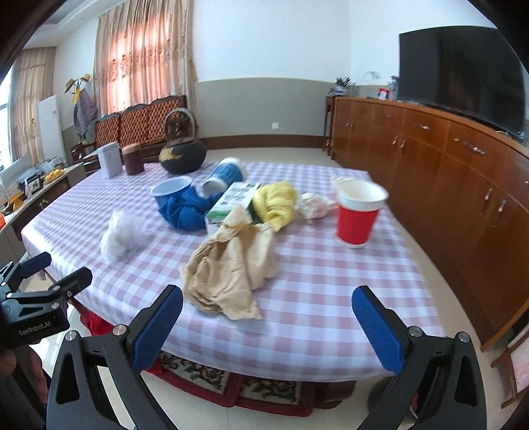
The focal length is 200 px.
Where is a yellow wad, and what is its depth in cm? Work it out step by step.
Pixel: (276, 203)
Edges: (263, 185), (291, 222)
Size in the image = sqrt((291 - 263)^2 + (222 - 185)^2) = 46 px
Physical size ≈ 7.2 cm
Distance = focal length * physical size / size in the image = 200 * 7.2 / 46 = 31.3 cm
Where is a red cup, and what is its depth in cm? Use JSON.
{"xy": [359, 217], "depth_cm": 23.6}
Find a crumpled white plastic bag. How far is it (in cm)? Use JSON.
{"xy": [121, 236], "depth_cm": 24.4}
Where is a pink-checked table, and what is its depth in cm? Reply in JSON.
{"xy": [331, 298], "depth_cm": 20.3}
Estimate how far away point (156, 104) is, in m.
1.984
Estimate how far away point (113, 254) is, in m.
0.234
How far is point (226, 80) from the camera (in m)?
2.031
